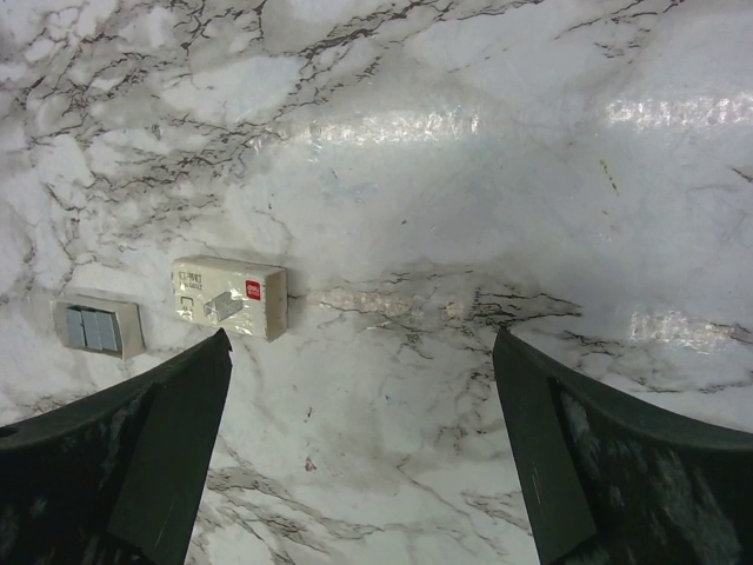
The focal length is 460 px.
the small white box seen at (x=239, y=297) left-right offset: Left by 6 centimeters
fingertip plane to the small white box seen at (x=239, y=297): 5 centimeters
